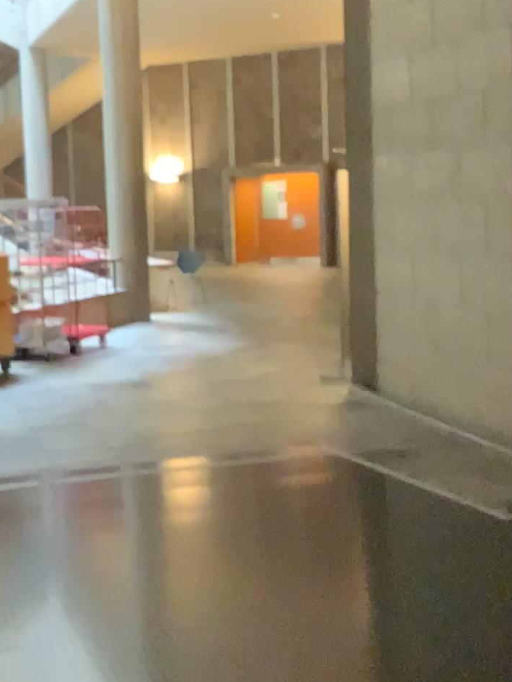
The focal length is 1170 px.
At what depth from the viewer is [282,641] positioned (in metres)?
4.03

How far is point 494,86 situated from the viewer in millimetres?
1194

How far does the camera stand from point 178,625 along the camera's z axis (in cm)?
414

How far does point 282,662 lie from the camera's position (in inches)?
152

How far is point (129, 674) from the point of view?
379cm
